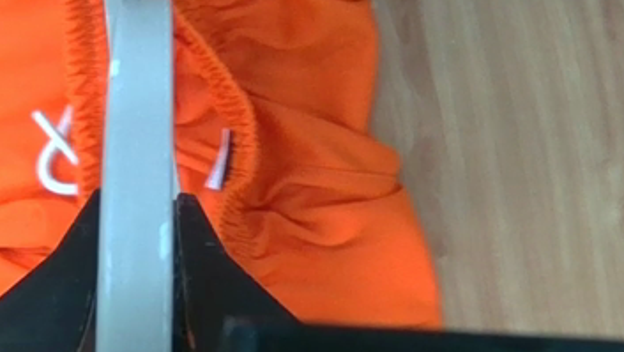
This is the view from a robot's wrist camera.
Between the point at 377,122 and the point at 253,115, the more distant from the lens is the point at 377,122.
The camera's distance to the point at 43,73 comes out to 0.390 m.
The estimated distance from the point at 356,101 to the point at 253,115 is 0.068 m.
Taking depth into account, the point at 616,239 and the point at 377,122 are 0.134 m apart.
Looking through the camera, the point at 356,101 is about 0.399 m away.
For the point at 616,239 versus the point at 195,239, closer to the camera is the point at 195,239.
From the lens, the point at 110,289 is about 0.091 m away.
